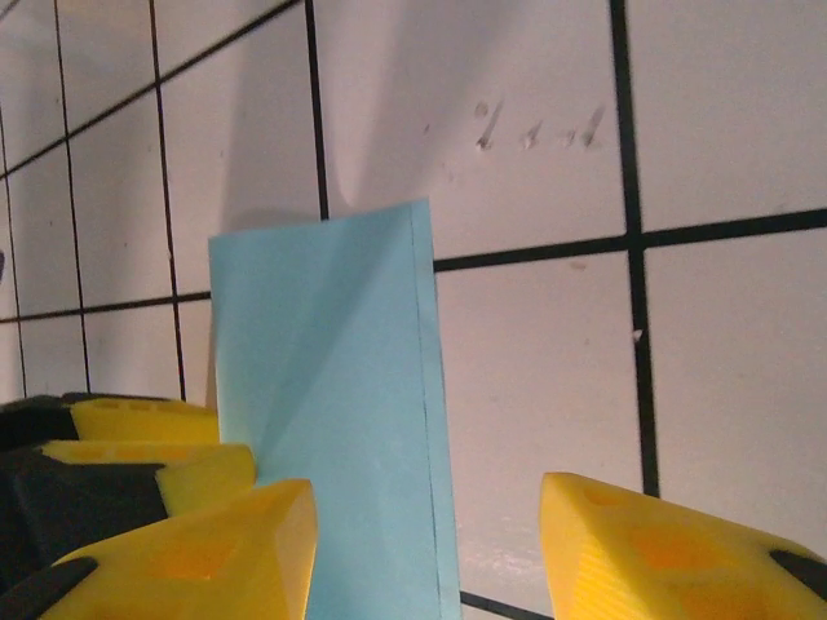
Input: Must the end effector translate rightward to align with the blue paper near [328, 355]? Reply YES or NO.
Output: NO
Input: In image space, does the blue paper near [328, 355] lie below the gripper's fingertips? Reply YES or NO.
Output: NO
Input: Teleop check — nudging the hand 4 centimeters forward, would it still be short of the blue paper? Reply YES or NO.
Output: YES
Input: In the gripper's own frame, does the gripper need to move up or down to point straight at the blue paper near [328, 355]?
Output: down
